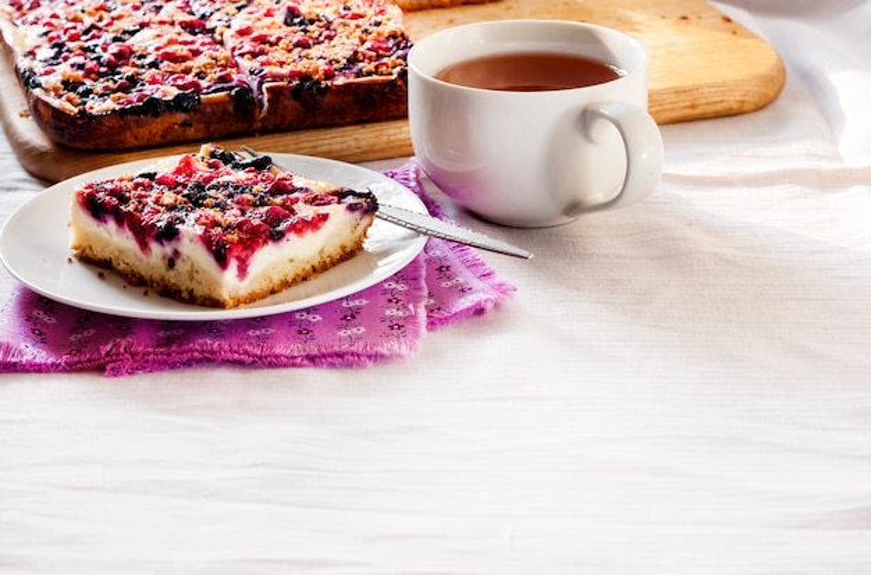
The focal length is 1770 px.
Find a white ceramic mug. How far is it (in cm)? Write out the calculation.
Pixel: (534, 125)
Endpoints: (409, 103), (660, 148)
Apparent size = sqrt((660 - 409)^2 + (148 - 103)^2) = 255 px
Real size ≈ 11.0 cm
Depth = focal length * real size / apparent size = 1770 * 11.0 / 255 = 76.4 cm
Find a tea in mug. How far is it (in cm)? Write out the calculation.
Pixel: (529, 73)
Endpoints: (436, 74), (625, 73)
Apparent size = sqrt((625 - 436)^2 + (74 - 73)^2) = 189 px
Real size ≈ 8.7 cm
Depth = focal length * real size / apparent size = 1770 * 8.7 / 189 = 81.5 cm
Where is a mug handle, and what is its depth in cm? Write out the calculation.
Pixel: (635, 149)
Endpoints: (622, 102), (636, 201)
Apparent size = sqrt((636 - 622)^2 + (201 - 102)^2) = 100 px
Real size ≈ 4.2 cm
Depth = focal length * real size / apparent size = 1770 * 4.2 / 100 = 74.3 cm
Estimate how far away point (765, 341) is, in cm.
71.0
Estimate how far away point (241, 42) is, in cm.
93.9
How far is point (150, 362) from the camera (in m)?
0.684
